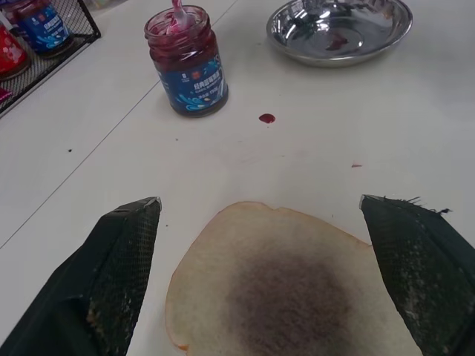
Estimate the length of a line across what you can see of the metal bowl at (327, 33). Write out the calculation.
Actual size ≈ 13.3 cm
Edge pixels: (266, 33), (407, 33)
Apparent size = 407 - 266 = 141 px
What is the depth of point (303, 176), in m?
0.215
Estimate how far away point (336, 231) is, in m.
0.174
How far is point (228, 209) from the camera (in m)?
0.199
